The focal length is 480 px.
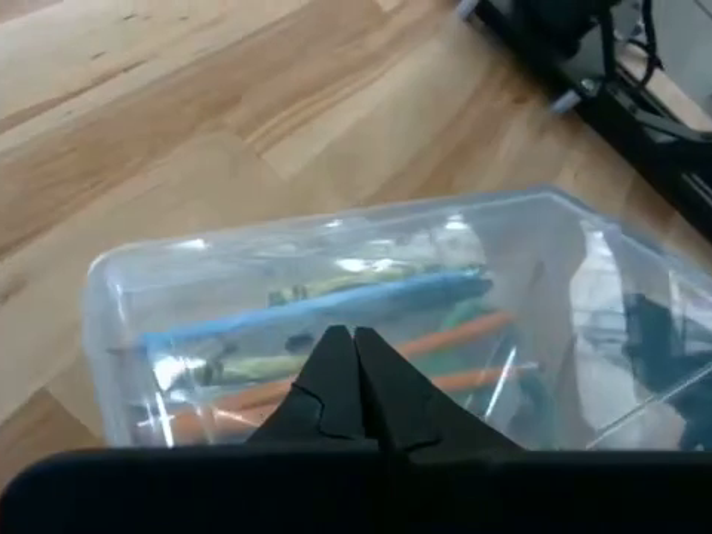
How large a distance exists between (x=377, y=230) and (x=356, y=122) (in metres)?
0.07

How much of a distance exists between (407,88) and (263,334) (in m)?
0.19

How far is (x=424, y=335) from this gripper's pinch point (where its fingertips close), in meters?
0.13

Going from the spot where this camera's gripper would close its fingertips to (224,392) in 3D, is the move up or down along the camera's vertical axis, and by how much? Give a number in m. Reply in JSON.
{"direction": "down", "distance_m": 0.028}

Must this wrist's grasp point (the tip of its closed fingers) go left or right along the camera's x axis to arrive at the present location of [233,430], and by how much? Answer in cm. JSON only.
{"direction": "left", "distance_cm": 4.7}

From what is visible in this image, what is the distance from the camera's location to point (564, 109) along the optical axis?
384mm

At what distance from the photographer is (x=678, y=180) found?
1.302ft

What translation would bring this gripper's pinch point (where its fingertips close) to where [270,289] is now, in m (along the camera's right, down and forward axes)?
(-0.039, -0.010, 0.101)

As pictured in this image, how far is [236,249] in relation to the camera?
0.21 m

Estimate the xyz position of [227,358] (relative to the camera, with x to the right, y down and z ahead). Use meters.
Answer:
(-0.051, 0.036, 0.188)

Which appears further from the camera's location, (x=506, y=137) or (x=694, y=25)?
(x=694, y=25)

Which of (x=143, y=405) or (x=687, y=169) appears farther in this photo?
(x=687, y=169)

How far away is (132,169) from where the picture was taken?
19.8 centimetres

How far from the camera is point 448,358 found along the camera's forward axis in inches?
9.47

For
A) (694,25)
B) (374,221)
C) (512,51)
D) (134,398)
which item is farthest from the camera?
(694,25)

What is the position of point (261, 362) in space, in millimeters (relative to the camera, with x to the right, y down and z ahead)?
(-39, 39, 193)

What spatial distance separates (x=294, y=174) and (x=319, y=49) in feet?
0.31

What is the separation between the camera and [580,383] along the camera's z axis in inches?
10.91

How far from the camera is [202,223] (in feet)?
0.67

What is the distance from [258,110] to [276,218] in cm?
6.3

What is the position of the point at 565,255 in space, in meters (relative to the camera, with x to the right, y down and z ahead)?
(0.134, -0.007, 0.319)

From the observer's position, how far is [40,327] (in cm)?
15.9

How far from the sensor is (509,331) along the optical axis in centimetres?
26.8

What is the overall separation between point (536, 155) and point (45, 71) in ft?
0.98

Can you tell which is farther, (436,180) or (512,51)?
(512,51)

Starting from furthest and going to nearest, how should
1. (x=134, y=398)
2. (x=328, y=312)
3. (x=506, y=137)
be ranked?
(x=506, y=137) → (x=328, y=312) → (x=134, y=398)

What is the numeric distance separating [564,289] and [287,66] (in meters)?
0.21
